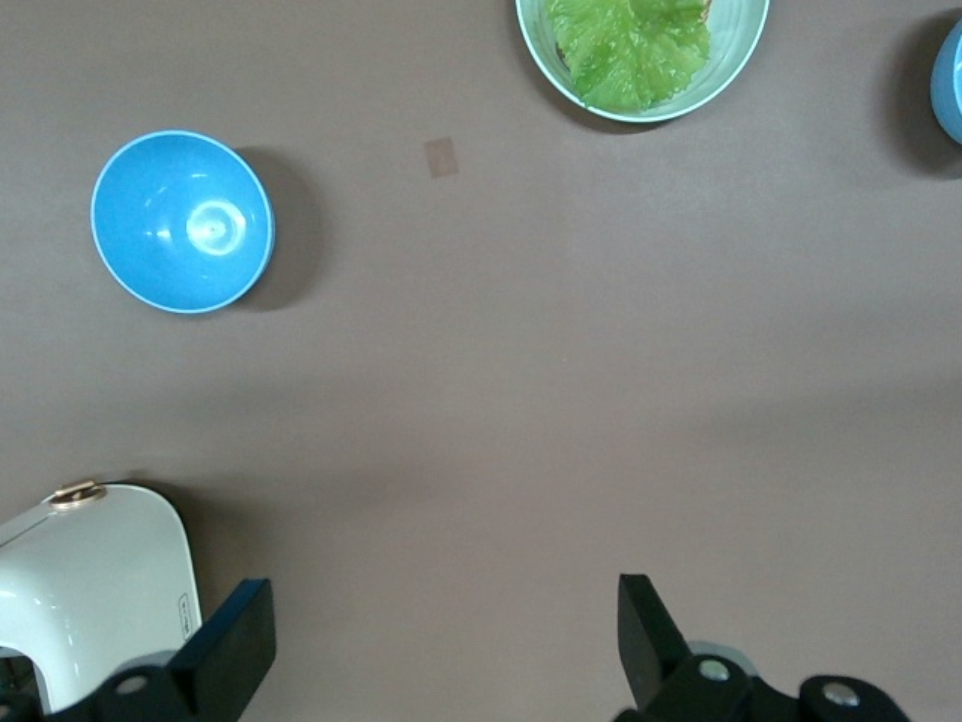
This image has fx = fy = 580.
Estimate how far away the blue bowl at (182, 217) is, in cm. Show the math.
True size: about 13.4 cm
Edges: (181, 131), (181, 312)
Size in the image = 312 - 131 = 181 px
Depth = focal length * true size / size in the image = 580 * 13.4 / 181 = 42.9 cm
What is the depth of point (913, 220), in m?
0.498
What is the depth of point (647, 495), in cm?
53.4
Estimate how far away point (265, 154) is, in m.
0.480
